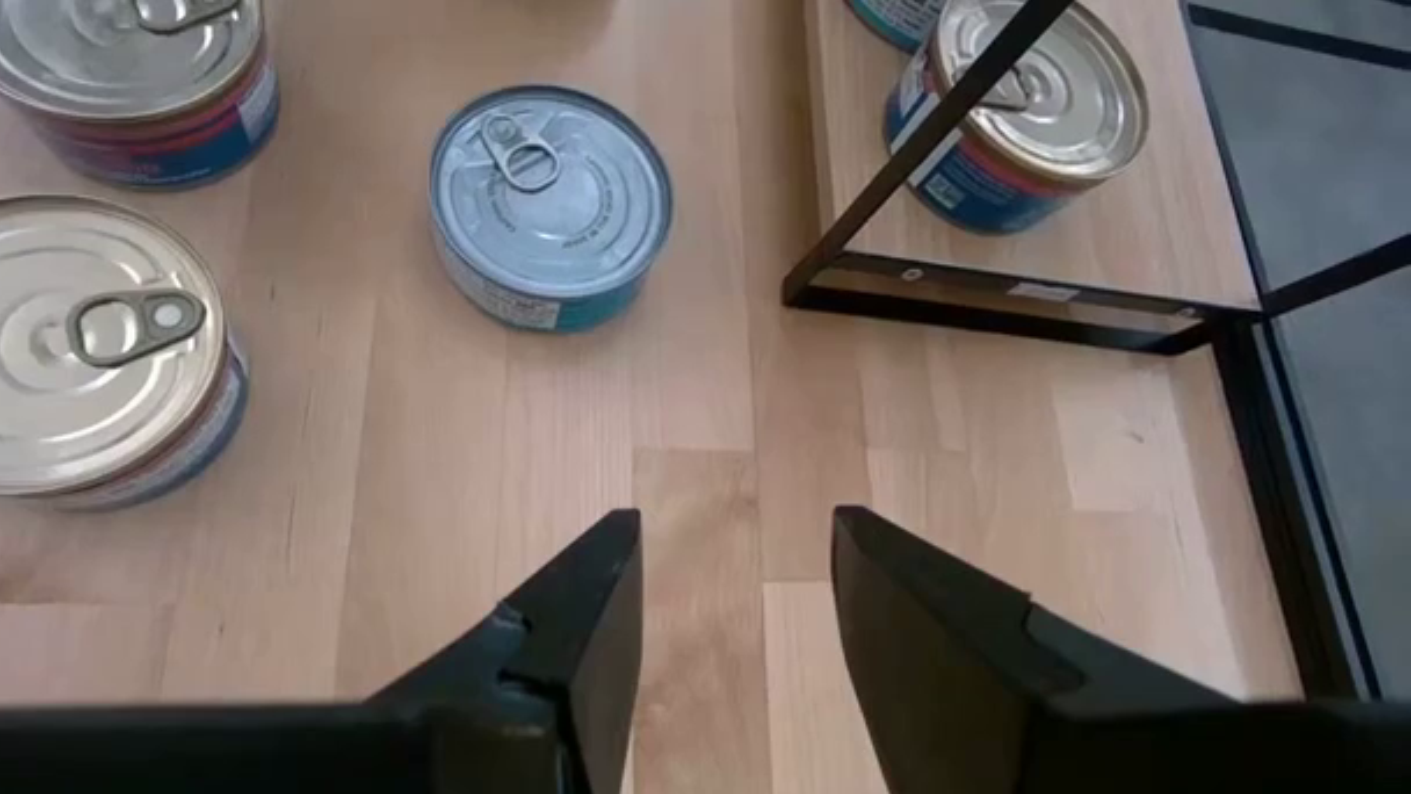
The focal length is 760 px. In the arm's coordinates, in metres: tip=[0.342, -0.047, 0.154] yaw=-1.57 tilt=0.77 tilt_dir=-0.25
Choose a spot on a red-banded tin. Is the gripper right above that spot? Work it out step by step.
Red-banded tin: at (89, 377)
Going straight down, the gripper lands at: (586, 640)
Gap right in the image ~ -0.144 m
Gap up in the image ~ 0.061 m
Image right, in the arm's axes = (cos(yaw), sin(yaw)) = (cos(-1.57), sin(-1.57)) = (0.001, -1.000)
Image up, in the arm's axes = (-sin(yaw), cos(yaw)) = (1.000, 0.001)
Move = gap right * image right + gap up * image up = -0.144 * (0.001, -1.000) + 0.061 * (1.000, 0.001) = (0.061, 0.144) m
Target = tip + move = (0.342, -0.047) + (0.061, 0.144) = (0.403, 0.097) m
Length of the move = sqrt(0.061**2 + 0.144**2) = 0.156 m
Lined up (within 0.02 m)? 0.156 >= 0.02, so no
